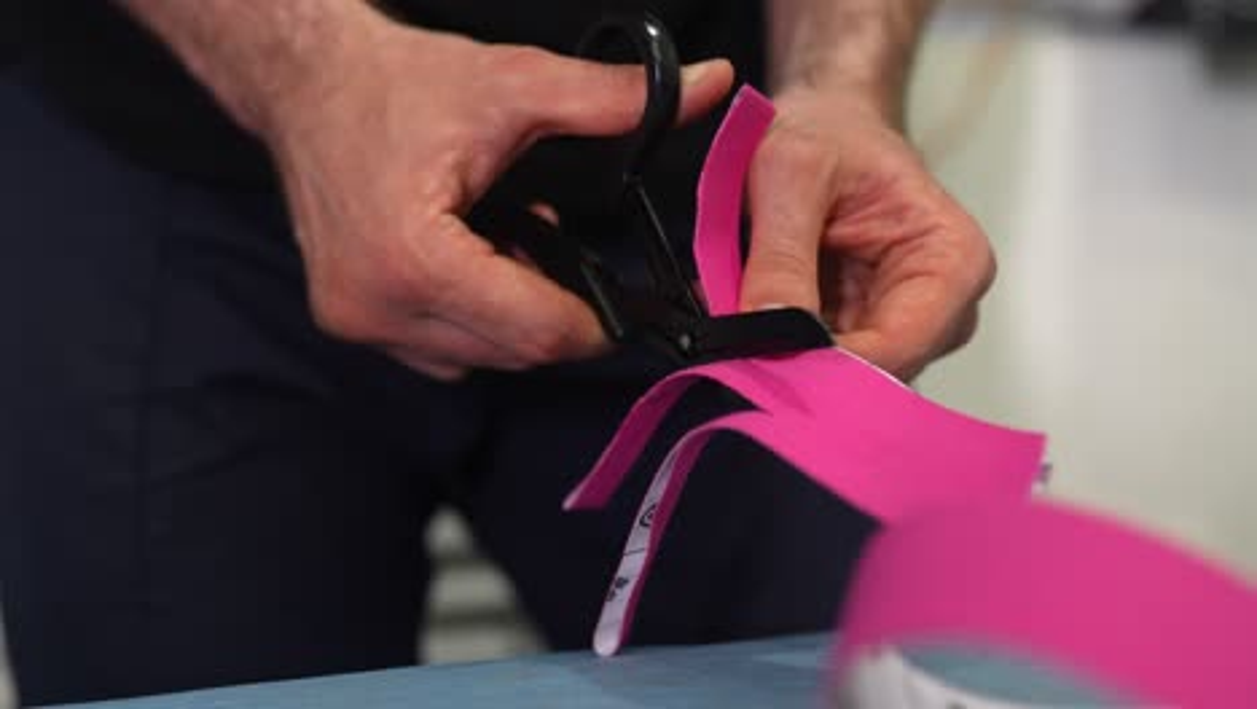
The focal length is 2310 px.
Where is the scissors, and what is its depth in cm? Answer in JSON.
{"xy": [667, 277], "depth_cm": 68.3}
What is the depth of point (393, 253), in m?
0.690
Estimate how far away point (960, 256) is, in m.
0.694
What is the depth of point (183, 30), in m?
0.773
